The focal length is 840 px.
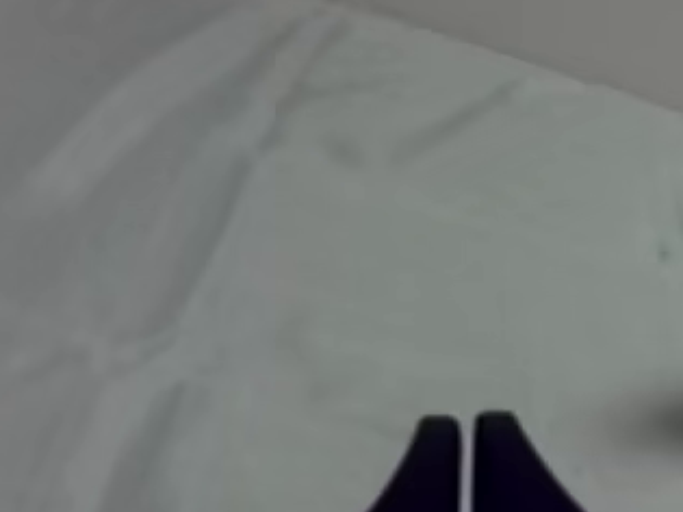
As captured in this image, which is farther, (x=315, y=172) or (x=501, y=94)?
(x=501, y=94)

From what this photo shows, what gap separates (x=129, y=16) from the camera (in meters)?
0.59

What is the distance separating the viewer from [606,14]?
63.1 centimetres

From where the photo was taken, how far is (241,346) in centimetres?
37.9

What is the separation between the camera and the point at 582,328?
0.43m

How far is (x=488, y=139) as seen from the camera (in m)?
0.56

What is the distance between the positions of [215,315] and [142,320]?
0.04 m

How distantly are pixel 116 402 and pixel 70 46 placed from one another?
1.001 ft

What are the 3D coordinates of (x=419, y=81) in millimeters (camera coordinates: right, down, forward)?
(55, -126, 598)

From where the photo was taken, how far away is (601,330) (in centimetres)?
43.1

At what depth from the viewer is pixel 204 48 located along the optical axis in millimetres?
575

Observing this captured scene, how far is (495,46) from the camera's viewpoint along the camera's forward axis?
666 mm

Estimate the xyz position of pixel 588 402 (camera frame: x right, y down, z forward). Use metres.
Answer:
(0.118, 0.071, 0.387)

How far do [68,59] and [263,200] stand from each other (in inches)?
7.45

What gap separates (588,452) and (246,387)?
0.513 ft

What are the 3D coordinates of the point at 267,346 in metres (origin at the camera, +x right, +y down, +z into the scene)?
(-0.034, 0.041, 0.382)

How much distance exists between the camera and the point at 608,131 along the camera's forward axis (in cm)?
60.2

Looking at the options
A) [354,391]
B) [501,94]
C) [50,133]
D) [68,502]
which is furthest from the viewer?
[501,94]

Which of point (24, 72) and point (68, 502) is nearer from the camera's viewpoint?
point (68, 502)

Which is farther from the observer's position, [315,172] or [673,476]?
[315,172]

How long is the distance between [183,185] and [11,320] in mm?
133

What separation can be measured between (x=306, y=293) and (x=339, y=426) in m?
0.08

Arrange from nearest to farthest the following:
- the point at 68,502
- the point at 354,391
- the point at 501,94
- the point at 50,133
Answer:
the point at 68,502
the point at 354,391
the point at 50,133
the point at 501,94
